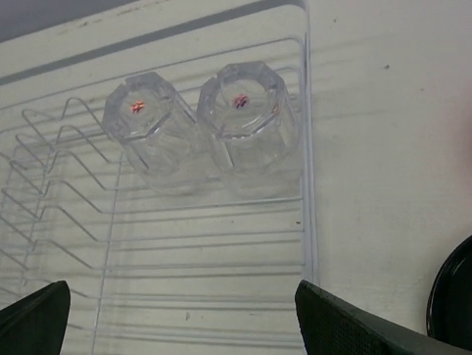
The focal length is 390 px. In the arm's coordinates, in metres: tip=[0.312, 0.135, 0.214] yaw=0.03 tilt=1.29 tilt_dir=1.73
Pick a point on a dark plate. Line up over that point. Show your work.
Dark plate: at (456, 319)
Where the gripper would land: (278, 339)
Error right in the image: about 0.123 m
Error up in the image: about 0.004 m
Image right, in the arm's axes = (cos(yaw), sin(yaw)) = (cos(0.03), sin(0.03)) = (1.000, 0.030)
Image up, in the arm's axes = (-sin(yaw), cos(yaw)) = (-0.030, 1.000)
Move = error right * image right + error up * image up = 0.123 * (1.000, 0.030) + 0.004 * (-0.030, 1.000) = (0.123, 0.008) m
Goal = tip + move = (0.312, 0.135) + (0.123, 0.008) = (0.435, 0.143) m
Distance to move = sqrt(0.123^2 + 0.008^2) = 0.123 m
Lined up before moving (within 0.02 m)? 0.123 >= 0.02, so no
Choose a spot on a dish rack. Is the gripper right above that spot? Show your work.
Dish rack: at (182, 340)
Where the gripper would land: (278, 339)
Error right in the image: about -0.086 m
Error up in the image: about 0.004 m
Image right, in the arm's axes = (cos(yaw), sin(yaw)) = (cos(0.03), sin(0.03)) = (1.000, 0.030)
Image up, in the arm's axes = (-sin(yaw), cos(yaw)) = (-0.030, 1.000)
Move = error right * image right + error up * image up = -0.086 * (1.000, 0.030) + 0.004 * (-0.030, 1.000) = (-0.086, 0.001) m
Goal = tip + move = (0.312, 0.135) + (-0.086, 0.001) = (0.226, 0.136) m
Distance to move = sqrt((-0.086)^2 + 0.001^2) = 0.086 m
Lined up (within 0.02 m)? 0.086 >= 0.02, so no
